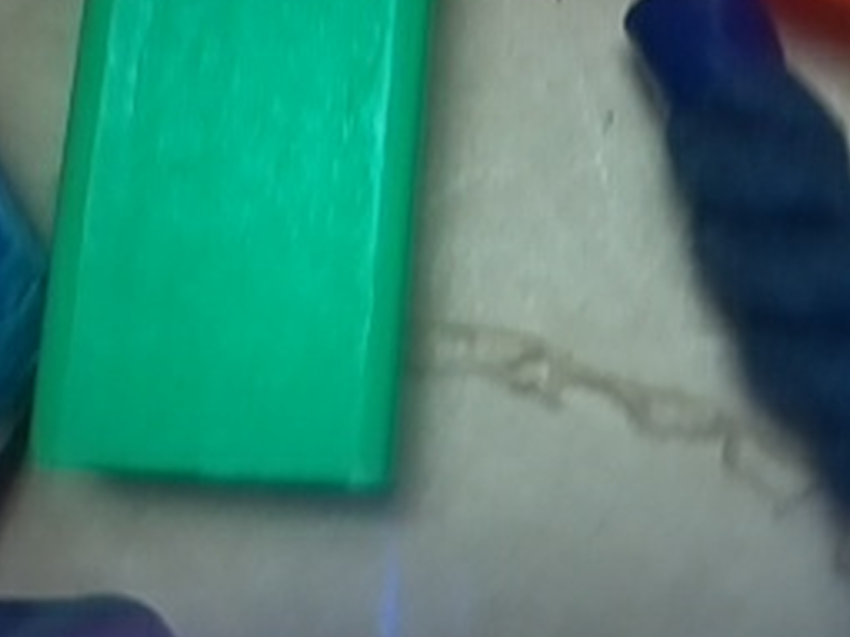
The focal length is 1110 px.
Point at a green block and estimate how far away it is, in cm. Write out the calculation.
Location: (231, 271)
Edge pixels: (72, 110), (417, 141)
Size in pixels = √((417 - 72)² + (141 - 110)²) = 346 px
Real size ≈ 2.8 cm
Distance from the camera = focal length × real size / size in pixels = 1110 × 2.8 / 346 = 9.0 cm
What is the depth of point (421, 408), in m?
0.10
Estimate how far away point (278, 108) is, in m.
0.09
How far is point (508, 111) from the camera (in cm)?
10.9
